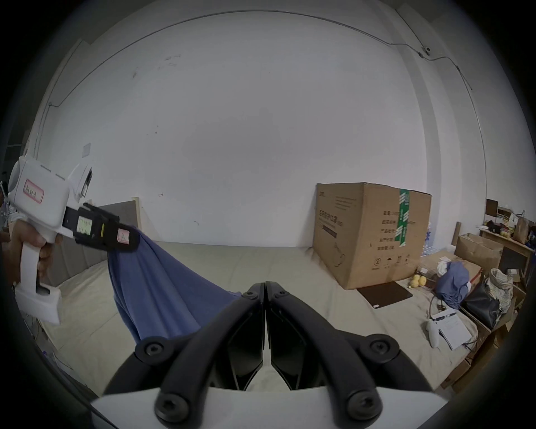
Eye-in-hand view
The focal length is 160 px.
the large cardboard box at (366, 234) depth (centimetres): 59.6
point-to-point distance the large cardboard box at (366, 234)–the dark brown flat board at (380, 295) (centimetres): 31.1
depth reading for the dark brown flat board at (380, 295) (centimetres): 55.4
